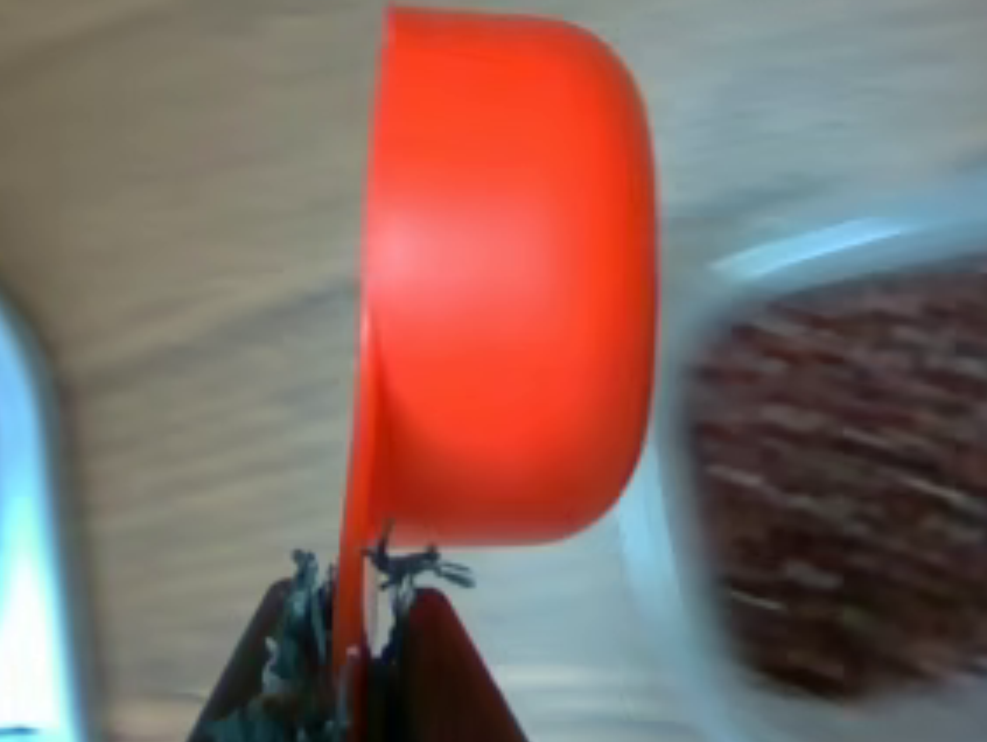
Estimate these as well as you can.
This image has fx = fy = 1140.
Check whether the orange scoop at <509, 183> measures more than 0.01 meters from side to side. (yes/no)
Yes
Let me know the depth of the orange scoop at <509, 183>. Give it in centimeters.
10.8 centimeters
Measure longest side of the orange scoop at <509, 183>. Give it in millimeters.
55 millimeters
